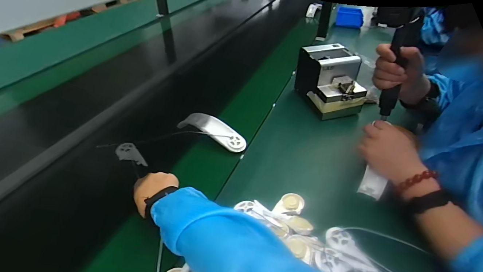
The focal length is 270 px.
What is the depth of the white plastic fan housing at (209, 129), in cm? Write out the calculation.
Edges: (185, 118), (246, 146)
Physical size across the line of sight ≈ 17.4 cm
Size in pixels = √((246 − 185)² + (146 − 118)²) = 67 px
Distance from the camera = focal length × physical size ÷ size in pixels = 270 × 17.4 ÷ 67 = 70.1 cm
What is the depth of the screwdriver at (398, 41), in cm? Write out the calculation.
Edges: (418, 19), (384, 120)
Physical size across the line of sight ≈ 20.7 cm
Size in pixels = √((418 − 384)² + (120 − 19)²) = 107 px
Distance from the camera = focal length × physical size ÷ size in pixels = 270 × 20.7 ÷ 107 = 52.2 cm
